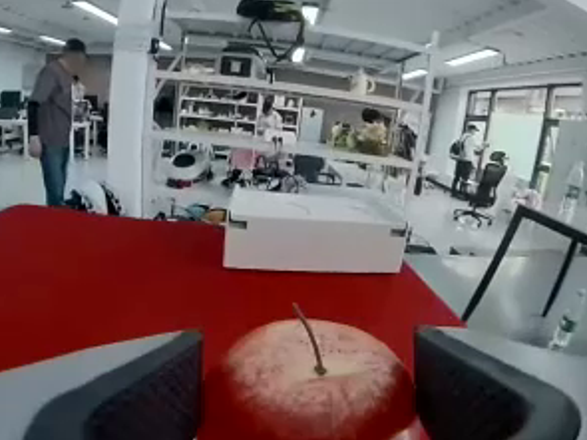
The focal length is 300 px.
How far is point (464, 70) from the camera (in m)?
5.134
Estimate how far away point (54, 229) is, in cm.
39.3
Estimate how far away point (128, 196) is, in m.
1.944
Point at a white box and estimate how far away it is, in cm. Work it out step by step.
Location: (341, 233)
Endpoints: (226, 228), (405, 234)
Size in pixels = √((405 - 226)² + (234 - 228)²) = 179 px
Real size ≈ 24.1 cm
Depth = focal length × real size / size in pixels = 300 × 24.1 / 179 = 40.4 cm
